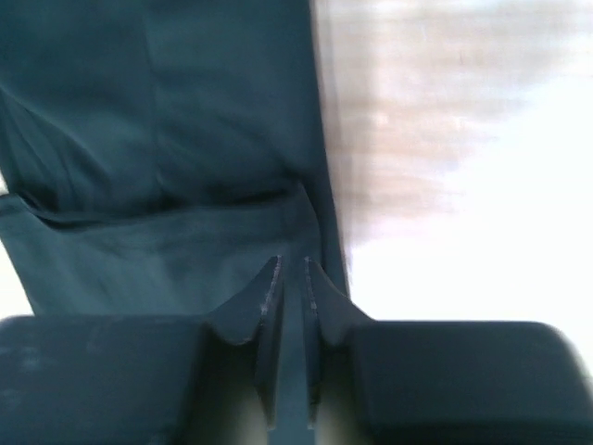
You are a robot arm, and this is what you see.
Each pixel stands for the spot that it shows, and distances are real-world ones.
The straight-line distance between pixel (37, 139) and pixel (209, 151) is 4.7 inches.
Seen from the camera, pixel (530, 133) lies at a depth of 5.5 inches.
Seen from the camera, pixel (37, 139) lies at a depth of 8.6 inches.
Pixel (209, 151) appears at a camera distance of 7.2 inches.
From the viewpoint of this photo, pixel (322, 303) is 3.7 inches away.
Pixel (539, 237) lies at roughly 6.0 inches from the camera.
